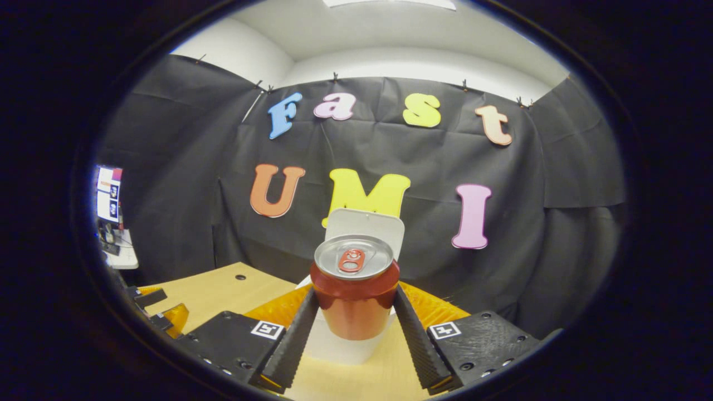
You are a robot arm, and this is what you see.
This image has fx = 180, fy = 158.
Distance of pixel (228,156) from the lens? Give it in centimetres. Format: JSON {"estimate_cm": 83.9}
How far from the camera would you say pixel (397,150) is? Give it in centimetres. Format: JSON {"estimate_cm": 75.0}
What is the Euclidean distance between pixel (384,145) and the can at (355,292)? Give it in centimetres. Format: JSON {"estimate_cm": 77.4}
